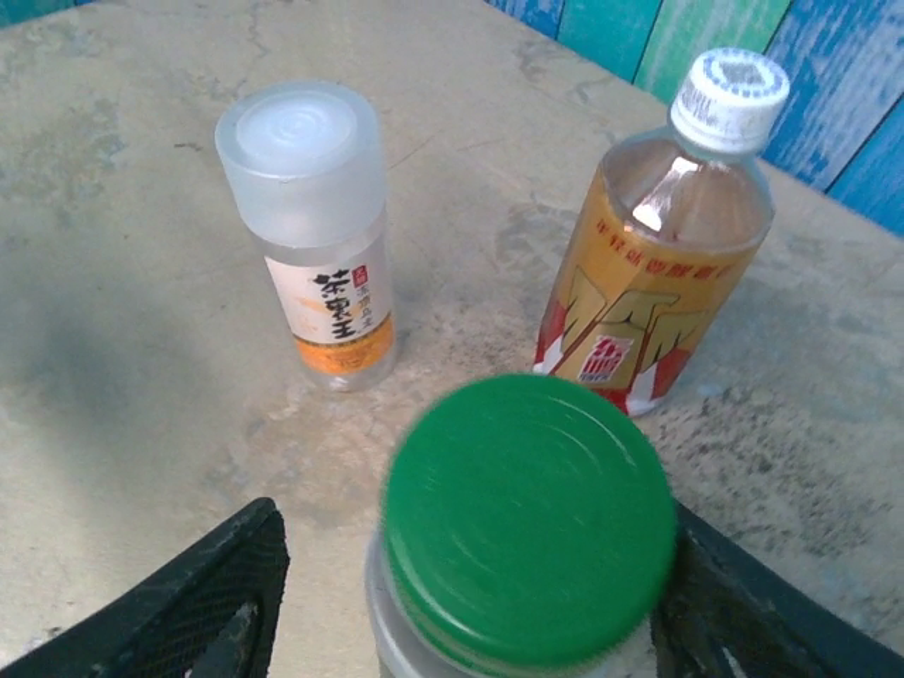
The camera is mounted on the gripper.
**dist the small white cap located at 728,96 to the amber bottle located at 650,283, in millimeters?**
66 millimeters.

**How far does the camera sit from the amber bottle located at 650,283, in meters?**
0.202 meters.

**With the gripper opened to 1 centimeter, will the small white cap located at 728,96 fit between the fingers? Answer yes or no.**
No.

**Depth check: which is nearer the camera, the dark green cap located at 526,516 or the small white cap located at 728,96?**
The dark green cap.

